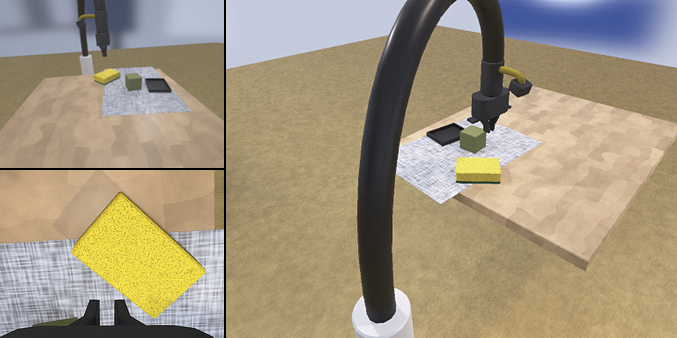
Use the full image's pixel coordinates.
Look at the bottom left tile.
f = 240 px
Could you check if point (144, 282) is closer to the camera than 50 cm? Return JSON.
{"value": true}
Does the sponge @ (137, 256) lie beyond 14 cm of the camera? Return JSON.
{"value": true}
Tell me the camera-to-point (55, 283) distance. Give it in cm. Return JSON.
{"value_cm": 26.8}
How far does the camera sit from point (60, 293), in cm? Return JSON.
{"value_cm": 27.2}
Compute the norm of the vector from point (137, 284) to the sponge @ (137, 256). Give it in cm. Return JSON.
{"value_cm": 2.8}
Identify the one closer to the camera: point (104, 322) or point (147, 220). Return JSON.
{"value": "point (147, 220)"}
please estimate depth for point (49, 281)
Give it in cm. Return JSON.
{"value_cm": 26.7}
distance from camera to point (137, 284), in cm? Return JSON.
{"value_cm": 22.9}
